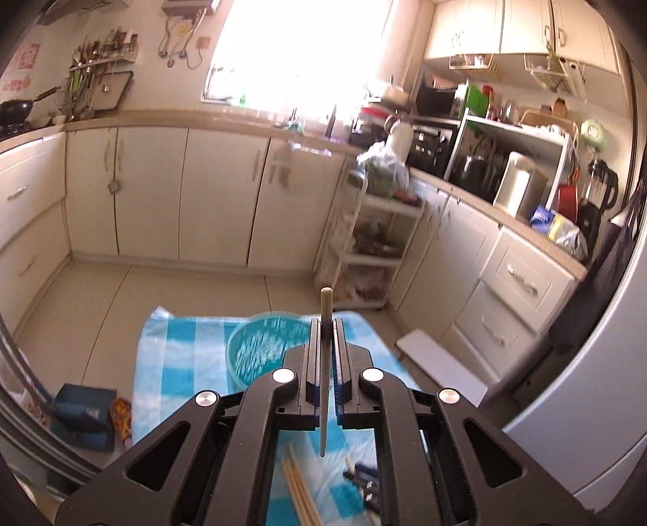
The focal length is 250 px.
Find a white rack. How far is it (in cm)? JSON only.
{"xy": [338, 254], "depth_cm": 115.5}
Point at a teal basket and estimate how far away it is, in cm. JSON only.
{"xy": [257, 346], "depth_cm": 30.5}
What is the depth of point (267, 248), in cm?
125.5
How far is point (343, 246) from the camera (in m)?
1.11
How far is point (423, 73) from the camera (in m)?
1.07
